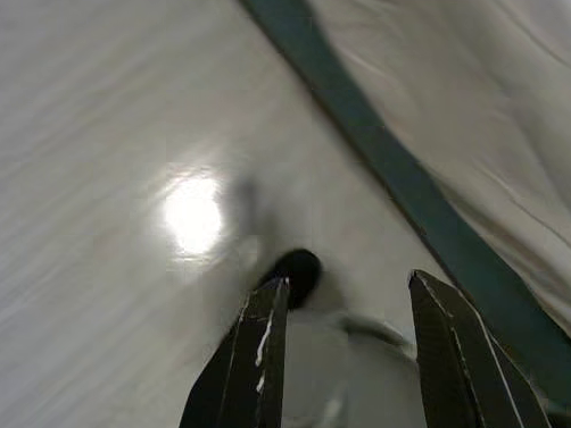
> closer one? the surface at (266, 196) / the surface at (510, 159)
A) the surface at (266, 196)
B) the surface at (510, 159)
B
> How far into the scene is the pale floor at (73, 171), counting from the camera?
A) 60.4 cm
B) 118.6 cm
A
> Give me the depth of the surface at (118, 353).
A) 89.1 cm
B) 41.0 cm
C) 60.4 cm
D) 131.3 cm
C
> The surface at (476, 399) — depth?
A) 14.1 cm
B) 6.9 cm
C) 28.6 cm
B
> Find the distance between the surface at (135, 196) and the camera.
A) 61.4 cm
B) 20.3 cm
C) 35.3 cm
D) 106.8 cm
A
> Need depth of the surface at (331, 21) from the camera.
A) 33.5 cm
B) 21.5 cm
A
